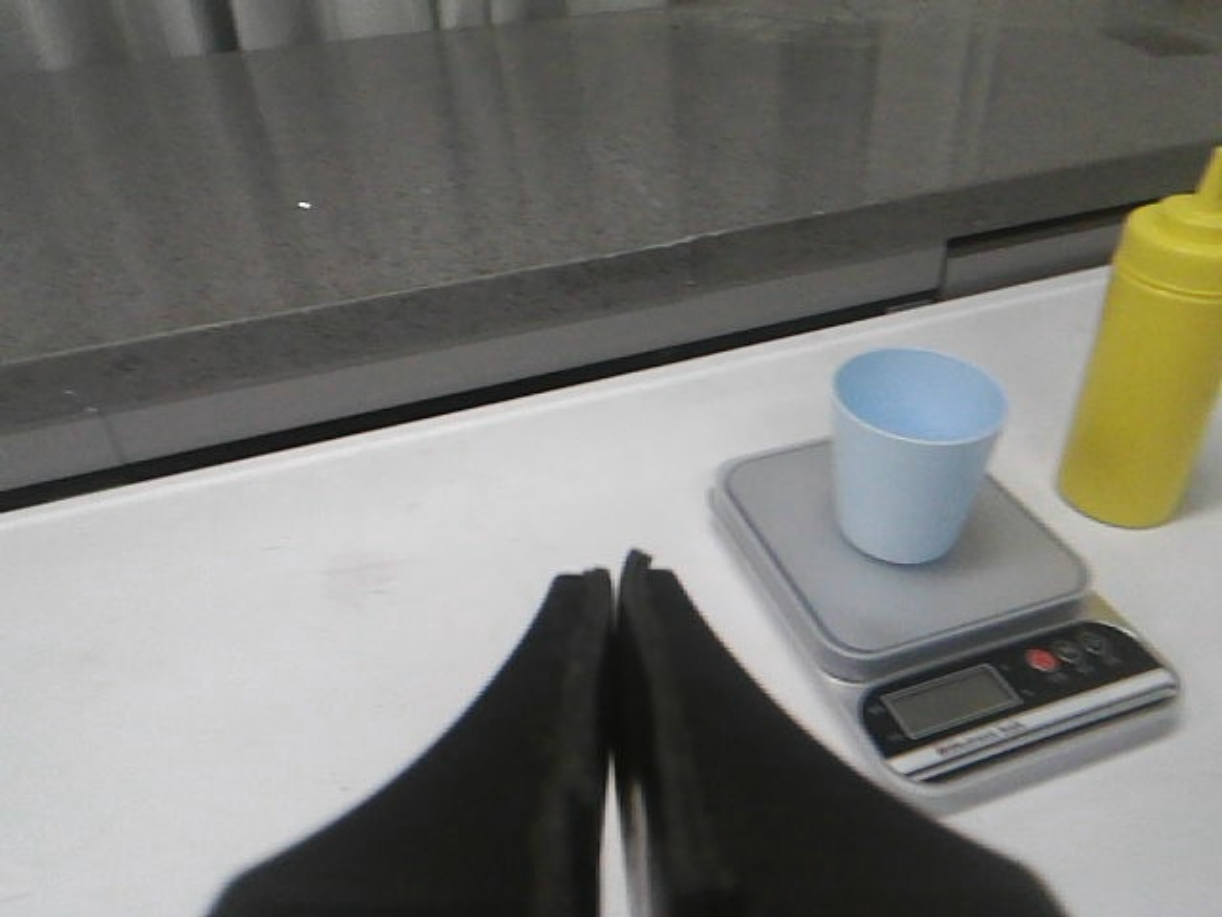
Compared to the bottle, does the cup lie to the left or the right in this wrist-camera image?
left

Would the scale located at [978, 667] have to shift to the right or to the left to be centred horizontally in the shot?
left

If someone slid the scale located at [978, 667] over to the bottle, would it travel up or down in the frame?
up

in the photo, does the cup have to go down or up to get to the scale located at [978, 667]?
down

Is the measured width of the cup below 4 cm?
no

